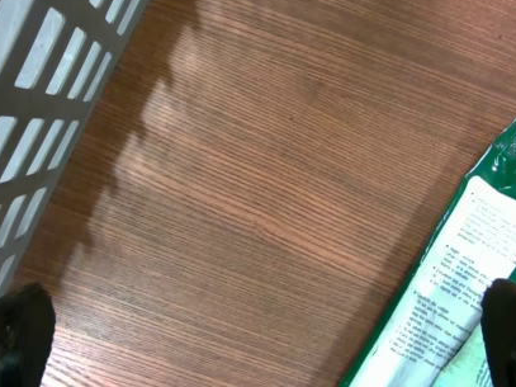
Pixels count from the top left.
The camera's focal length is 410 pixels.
gripper axis vs the grey slatted basket at pixel [1, 10]: inside 0.05 m? Return a boolean. false
would 0.02 m of forward travel leave the gripper short of the grey slatted basket at pixel [1, 10]
Return a boolean. true
